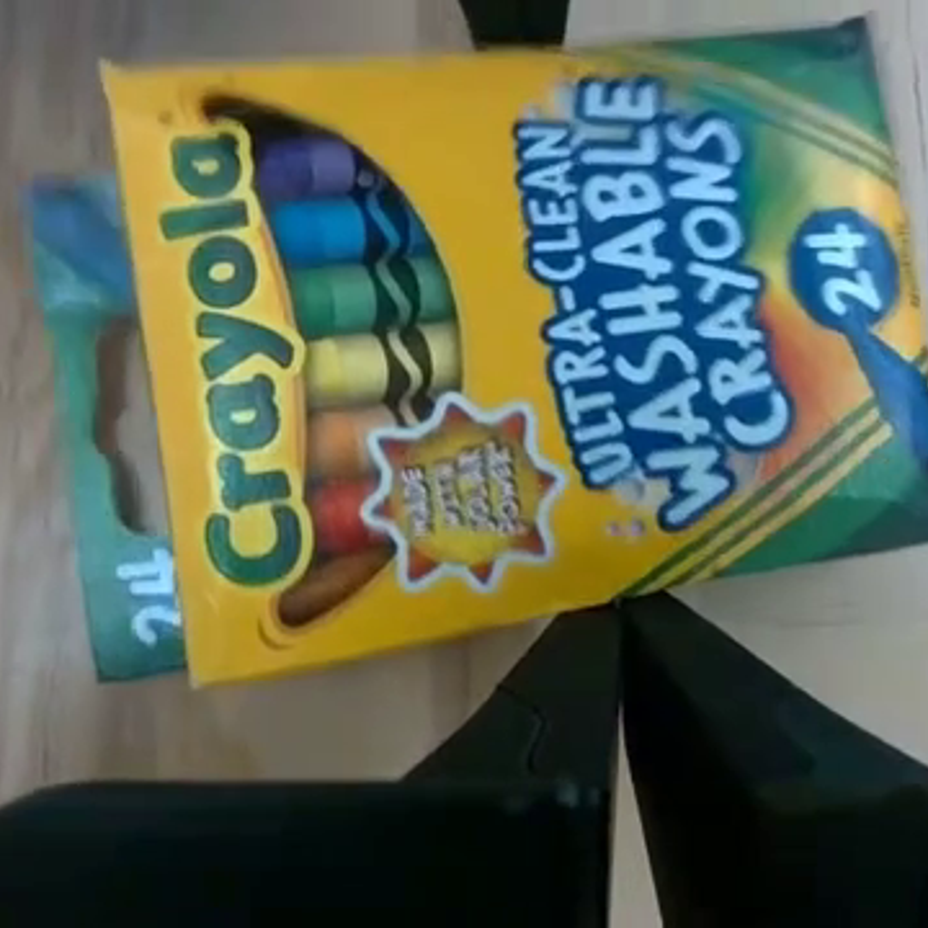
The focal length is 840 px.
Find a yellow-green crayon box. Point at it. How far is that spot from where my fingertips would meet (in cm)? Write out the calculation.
Where the fingertips would meet: pixel (614, 618), depth ~ 11.0 cm
Yellow-green crayon box: pixel (542, 369), depth ~ 9.9 cm
Forward = object depth - fingertip depth = 9.9 - 11.0 = -1.1 cm
Right of the fingertips ~ -0.9 cm
Down from the fingertips ~ -3.1 cm
Total distance = sqrt(forward**2 + right**2 + down**2) = sqrt((-1.1)**2 + (-0.9)**2 + (-3.1)**2) = 3.4 cm
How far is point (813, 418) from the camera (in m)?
0.104
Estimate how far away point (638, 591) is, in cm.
9.9
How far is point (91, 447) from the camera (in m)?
0.115
